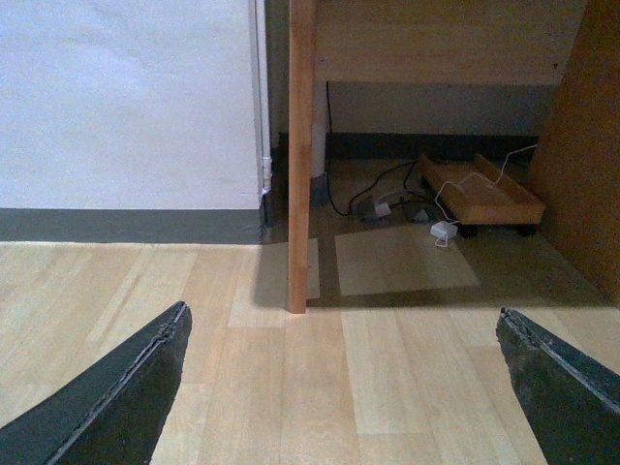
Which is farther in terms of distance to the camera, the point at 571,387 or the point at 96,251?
the point at 96,251

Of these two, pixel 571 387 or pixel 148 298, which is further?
pixel 148 298

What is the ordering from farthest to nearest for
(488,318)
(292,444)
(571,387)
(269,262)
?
(269,262) → (488,318) → (292,444) → (571,387)

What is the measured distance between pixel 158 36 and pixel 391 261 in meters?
0.774

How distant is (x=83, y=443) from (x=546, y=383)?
0.293ft

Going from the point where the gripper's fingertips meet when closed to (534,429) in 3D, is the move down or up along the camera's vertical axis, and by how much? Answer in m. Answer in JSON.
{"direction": "down", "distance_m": 0.022}

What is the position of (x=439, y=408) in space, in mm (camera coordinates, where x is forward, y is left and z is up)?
(665, -225, -295)

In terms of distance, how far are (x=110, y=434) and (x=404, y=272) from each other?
986 millimetres

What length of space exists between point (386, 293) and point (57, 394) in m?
0.908

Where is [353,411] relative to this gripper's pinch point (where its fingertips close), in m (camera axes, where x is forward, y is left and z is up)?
(0.559, -0.066, -0.276)

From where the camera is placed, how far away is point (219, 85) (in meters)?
0.870

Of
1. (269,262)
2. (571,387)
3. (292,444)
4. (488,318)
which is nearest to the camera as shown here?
(571,387)

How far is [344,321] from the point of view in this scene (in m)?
0.853

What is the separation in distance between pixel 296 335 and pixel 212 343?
0.173 m

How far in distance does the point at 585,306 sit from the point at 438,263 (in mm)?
350

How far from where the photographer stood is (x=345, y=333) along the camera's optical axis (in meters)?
0.821

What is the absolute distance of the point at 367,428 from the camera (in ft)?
2.075

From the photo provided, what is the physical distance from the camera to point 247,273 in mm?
992

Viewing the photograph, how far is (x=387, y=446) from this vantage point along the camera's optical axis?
0.606m

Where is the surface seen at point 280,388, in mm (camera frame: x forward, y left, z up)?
(699, 53, -273)

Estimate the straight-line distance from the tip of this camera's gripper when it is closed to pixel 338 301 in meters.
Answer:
0.821

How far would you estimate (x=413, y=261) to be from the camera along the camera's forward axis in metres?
1.060

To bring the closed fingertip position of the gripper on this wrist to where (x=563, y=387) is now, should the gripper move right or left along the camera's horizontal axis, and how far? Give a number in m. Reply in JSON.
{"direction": "right", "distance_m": 0.043}

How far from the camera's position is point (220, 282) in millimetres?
958

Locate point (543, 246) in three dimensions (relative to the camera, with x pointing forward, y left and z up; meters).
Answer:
(1.139, -0.696, -0.025)

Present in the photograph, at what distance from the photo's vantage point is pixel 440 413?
658 millimetres

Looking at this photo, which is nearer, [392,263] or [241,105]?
[241,105]
